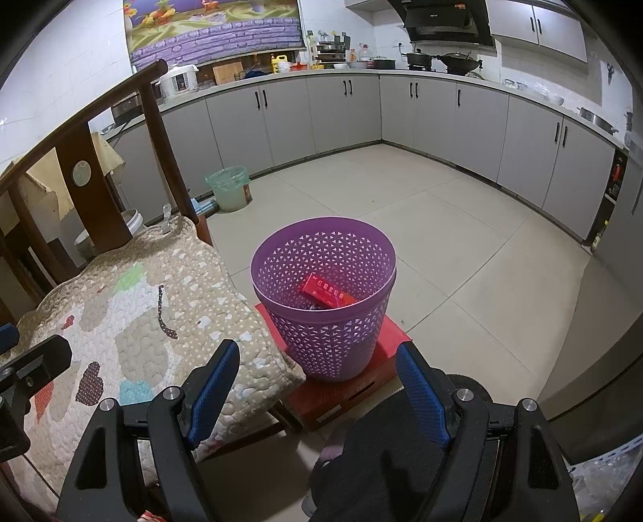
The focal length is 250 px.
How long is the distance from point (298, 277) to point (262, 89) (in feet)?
5.14

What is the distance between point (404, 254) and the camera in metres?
0.97

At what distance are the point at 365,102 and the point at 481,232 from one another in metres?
1.54

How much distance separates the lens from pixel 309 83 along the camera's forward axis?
142.6 cm

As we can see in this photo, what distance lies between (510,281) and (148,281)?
45.86 inches

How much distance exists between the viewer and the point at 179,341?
25.0cm

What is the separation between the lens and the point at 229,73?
4.754ft

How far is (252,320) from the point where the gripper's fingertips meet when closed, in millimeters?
151

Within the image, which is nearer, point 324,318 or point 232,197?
point 324,318

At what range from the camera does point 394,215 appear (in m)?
1.18

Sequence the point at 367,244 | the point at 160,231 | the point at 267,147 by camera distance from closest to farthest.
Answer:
the point at 367,244, the point at 160,231, the point at 267,147

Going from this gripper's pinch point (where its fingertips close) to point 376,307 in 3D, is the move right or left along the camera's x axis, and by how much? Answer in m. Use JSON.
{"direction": "right", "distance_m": 0.075}

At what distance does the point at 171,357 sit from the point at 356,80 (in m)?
2.25

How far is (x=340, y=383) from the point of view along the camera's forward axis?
47.3cm

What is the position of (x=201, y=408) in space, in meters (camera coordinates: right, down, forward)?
(-0.038, 0.043, 0.067)

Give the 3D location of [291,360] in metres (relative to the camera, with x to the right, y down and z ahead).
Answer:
(-0.027, 0.088, 0.251)

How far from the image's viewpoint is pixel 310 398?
45.7 cm

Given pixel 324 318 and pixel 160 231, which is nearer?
pixel 324 318

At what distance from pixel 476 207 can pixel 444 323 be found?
89.7 centimetres

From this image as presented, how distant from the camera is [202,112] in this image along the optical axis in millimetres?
1202

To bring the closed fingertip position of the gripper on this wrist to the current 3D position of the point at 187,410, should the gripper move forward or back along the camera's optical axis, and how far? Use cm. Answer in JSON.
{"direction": "back", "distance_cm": 6.6}

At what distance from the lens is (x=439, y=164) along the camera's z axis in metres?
1.69

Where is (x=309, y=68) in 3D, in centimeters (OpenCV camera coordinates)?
(-6.3, -179.0, 155.5)

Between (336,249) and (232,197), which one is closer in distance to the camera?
(336,249)

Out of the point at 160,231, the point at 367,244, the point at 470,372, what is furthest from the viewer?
the point at 470,372

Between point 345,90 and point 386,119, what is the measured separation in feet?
1.66

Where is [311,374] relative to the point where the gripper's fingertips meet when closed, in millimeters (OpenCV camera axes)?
(-12, 149, 319)
